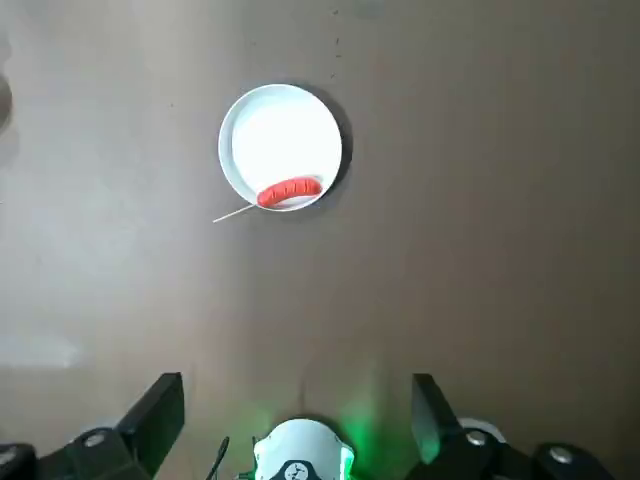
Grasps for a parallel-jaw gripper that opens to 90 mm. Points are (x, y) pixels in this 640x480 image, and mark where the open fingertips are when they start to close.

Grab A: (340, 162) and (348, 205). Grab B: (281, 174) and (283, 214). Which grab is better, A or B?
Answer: B

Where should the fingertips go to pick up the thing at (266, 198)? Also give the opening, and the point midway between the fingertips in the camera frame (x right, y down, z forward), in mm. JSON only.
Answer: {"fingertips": [[284, 172], [293, 215]], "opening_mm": 68, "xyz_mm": [-50, -74, 604]}

